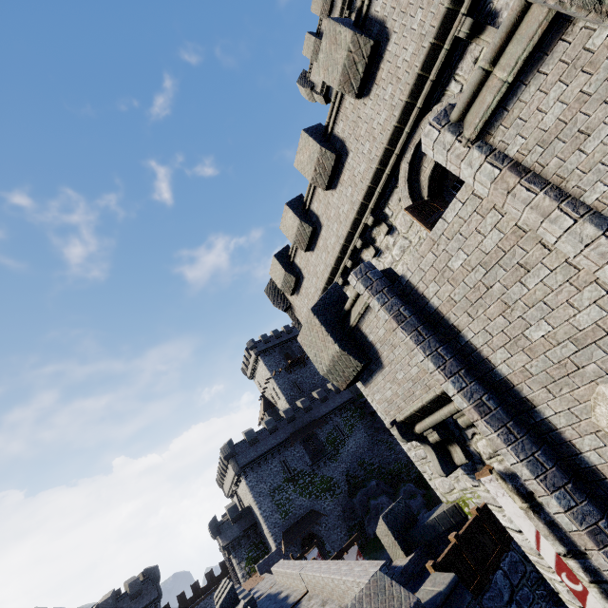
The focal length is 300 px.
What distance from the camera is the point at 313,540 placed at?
118 feet

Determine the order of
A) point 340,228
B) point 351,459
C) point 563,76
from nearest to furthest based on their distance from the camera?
point 563,76 → point 340,228 → point 351,459

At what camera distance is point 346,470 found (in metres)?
41.1

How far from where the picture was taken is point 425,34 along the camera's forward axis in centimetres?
712

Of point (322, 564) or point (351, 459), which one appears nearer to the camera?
point (322, 564)

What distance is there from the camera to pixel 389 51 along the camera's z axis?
7.91 meters

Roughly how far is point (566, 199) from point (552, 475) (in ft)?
12.5

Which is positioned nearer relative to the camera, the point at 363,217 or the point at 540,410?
the point at 540,410

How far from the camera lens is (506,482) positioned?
18.0 feet

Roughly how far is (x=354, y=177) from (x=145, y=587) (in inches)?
2116

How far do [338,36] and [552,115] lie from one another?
7685mm

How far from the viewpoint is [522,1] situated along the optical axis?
10.2 feet

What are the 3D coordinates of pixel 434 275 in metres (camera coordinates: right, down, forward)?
(2.30, -0.49, 5.36)

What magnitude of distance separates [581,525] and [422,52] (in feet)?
31.5

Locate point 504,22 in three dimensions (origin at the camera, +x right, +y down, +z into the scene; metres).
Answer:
(2.15, -3.02, 3.26)

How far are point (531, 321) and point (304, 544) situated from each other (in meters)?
41.9

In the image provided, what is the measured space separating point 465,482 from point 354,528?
109 ft

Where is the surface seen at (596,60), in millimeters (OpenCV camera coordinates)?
(2738, -2284, 2850)

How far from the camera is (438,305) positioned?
548 centimetres

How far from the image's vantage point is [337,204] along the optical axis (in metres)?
11.2

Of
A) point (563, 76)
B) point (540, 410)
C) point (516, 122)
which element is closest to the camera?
point (563, 76)

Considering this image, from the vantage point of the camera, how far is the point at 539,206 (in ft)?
11.2
